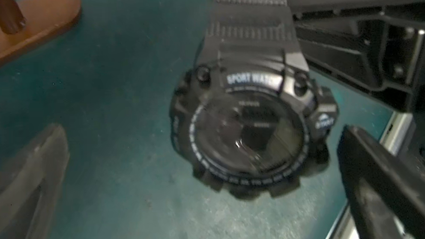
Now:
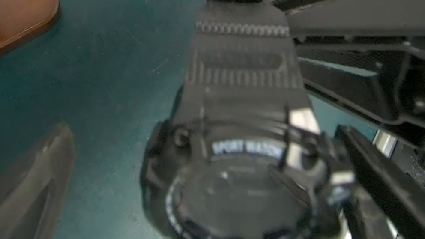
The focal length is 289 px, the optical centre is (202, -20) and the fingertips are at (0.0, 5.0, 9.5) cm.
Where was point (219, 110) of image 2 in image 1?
[232, 54]
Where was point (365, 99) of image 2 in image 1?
[355, 70]
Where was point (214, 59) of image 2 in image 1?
[228, 19]
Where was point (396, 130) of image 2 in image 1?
[381, 97]
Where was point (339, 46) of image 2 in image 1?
[331, 22]
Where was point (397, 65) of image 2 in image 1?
[379, 38]
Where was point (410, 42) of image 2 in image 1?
[384, 12]
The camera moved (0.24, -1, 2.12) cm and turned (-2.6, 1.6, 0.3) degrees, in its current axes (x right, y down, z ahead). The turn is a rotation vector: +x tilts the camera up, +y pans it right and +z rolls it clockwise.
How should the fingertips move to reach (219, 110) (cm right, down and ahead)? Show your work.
Same point in image 1: (232, 54)
Lens distortion: small
Without the rotation = (232, 54) rotated by (2.6, -1.6, -0.3) degrees = (224, 40)
Disparity in y = 40 - 110 = -70 px
Pixels from centre = 40 - (-20) = 60 px
Depth = (focal length * move down - pixels from centre * move ahead) / disparity = (289 * (-1) - 60 * 2.12) / (-70) = (-289 - 127.2) / (-70) = -416.2 / (-70) = 5.9 cm
Right of the camera ≈ 0.4 cm
Down from the camera ≈ 2.5 cm
From the fingertips = (right, down, depth) - fingertips = (0.4, 2.5, 5.9) - (0.0, 5.0, 9.5) = (0.4, -2.5, -3.6) cm
Between the fingers? no
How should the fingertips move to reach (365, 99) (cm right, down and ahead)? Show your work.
Same point in image 1: (355, 70)
Lens distortion: small
Without the rotation = (355, 70) rotated by (2.6, -1.6, -0.3) degrees = (343, 54)
Disparity in y = 54 - 99 = -45 px
Pixels from centre = 54 - (-20) = 74 px
Depth = (focal length * move down - pixels from centre * move ahead) / disparity = (289 * (-1) - 74 * 2.12) / (-45) = (-289 - 156.88) / (-45) = -445.88 / (-45) = 9.9 cm
Right of the camera ≈ 5.6 cm
Down from the camera ≈ 3.8 cm
From the fingertips = (right, down, depth) - fingertips = (5.6, 3.8, 9.9) - (0.0, 5.0, 9.5) = (5.6, -1.2, 0.4) cm
Between the fingers? no
